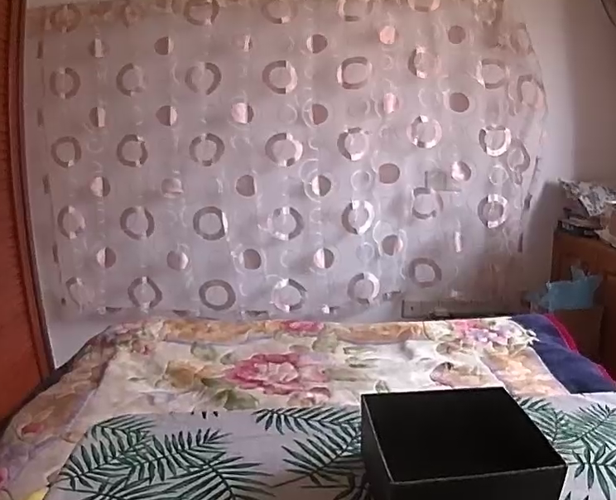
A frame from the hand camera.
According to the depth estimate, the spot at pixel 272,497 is 35 cm from the camera.
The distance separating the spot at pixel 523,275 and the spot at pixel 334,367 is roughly 139 cm.
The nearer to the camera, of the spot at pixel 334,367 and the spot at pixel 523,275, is the spot at pixel 334,367.
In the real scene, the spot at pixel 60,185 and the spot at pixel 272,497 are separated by 213 cm, point to point.
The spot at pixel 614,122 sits 219 cm from the camera.
